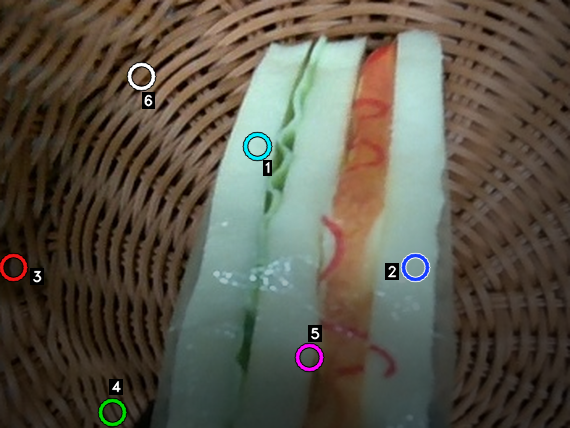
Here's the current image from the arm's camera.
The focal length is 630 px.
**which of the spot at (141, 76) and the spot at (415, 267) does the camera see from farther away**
That's the spot at (141, 76).

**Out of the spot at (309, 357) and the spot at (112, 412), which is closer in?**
It looks like the spot at (309, 357) is nearer.

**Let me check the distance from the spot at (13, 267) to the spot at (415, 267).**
Roughly 0.143m in a straight line.

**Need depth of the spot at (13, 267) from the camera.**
I'd estimate 0.210m.

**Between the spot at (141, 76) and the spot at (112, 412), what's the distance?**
Roughly 0.115m in a straight line.

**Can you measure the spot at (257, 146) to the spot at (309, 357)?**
It's about 0.054m.

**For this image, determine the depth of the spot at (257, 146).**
Its depth is about 0.148m.

